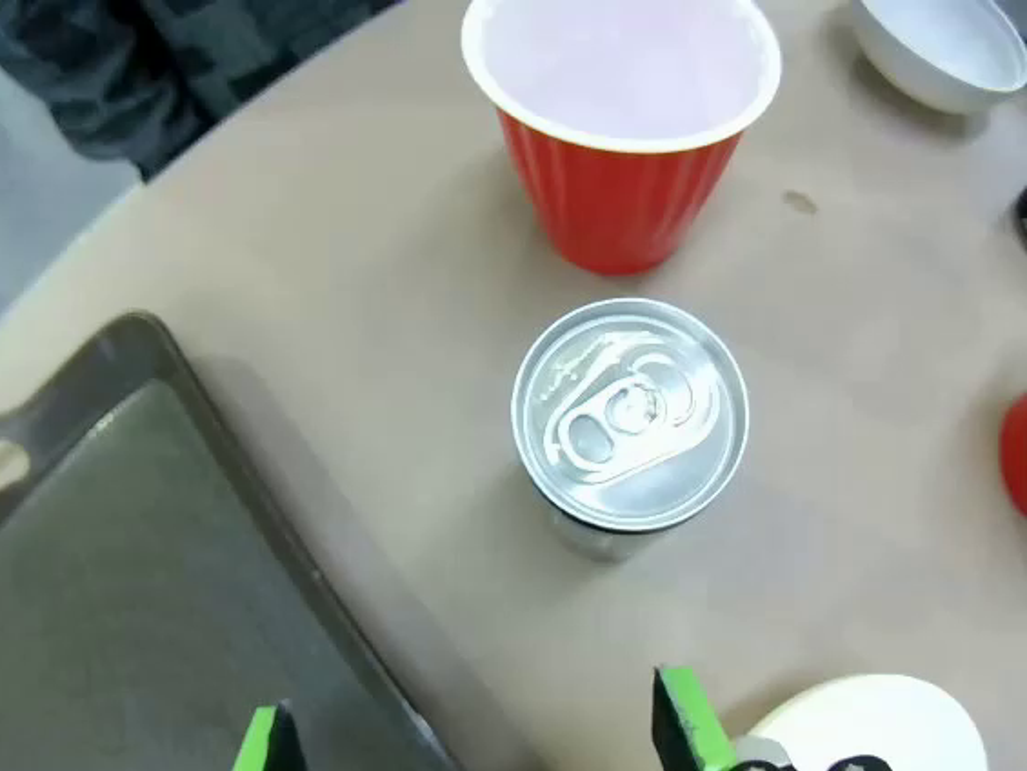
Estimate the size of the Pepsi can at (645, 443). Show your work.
Physical size ≈ 5.0 cm
Edge pixels: (571, 311), (688, 519)
Size in pixels = √((688 − 571)² + (519 − 311)²) = 239 px
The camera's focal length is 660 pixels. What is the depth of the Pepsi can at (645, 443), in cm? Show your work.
Depth = focal length × physical size / size in pixels = 660 × 5.0 / 239 = 13.8 cm
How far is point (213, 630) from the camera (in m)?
0.250
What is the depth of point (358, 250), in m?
0.278
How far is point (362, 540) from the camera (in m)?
0.249
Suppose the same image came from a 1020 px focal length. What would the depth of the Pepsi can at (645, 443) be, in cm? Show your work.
Depth = focal length × physical size / size in pixels = 1020 × 5.0 / 239 = 21.3 cm
